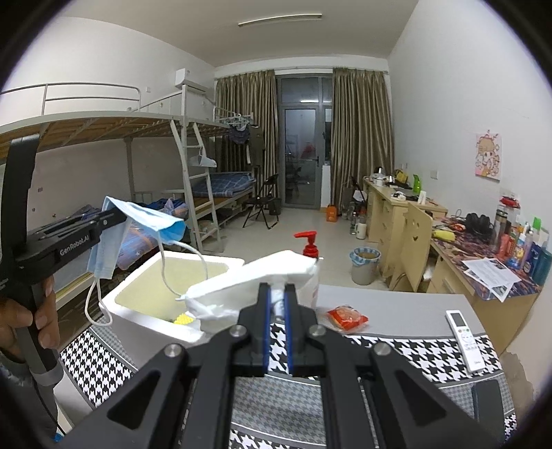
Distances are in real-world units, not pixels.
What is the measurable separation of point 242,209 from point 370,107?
9.672 feet

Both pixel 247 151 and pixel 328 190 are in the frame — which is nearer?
pixel 247 151

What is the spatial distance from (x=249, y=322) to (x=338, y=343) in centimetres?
4.0

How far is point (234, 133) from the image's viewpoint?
2755 millimetres

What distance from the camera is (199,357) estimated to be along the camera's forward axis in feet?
0.216

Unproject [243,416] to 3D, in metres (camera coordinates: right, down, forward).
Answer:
(-0.048, 0.263, 0.222)

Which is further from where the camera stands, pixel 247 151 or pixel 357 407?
pixel 247 151

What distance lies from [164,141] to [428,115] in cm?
352.0

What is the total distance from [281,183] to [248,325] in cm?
408.4

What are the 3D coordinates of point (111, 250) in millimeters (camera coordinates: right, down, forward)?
(-183, 17, 182)

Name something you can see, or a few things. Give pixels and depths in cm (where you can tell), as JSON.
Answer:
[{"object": "tissue pack", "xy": [248, 280], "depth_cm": 12.3}, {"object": "foam box", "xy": [138, 311]}]

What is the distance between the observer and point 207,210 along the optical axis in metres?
2.247

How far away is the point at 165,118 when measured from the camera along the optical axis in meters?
1.488

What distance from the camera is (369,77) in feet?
8.976

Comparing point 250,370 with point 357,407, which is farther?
point 250,370

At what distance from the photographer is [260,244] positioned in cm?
260.1

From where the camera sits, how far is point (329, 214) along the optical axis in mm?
3358

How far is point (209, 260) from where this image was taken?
1.107 feet
